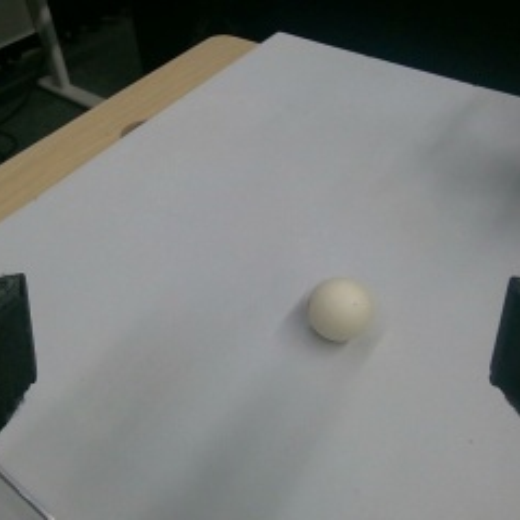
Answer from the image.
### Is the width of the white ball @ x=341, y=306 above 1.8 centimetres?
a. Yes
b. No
a

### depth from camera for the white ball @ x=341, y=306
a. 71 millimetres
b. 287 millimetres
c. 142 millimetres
b

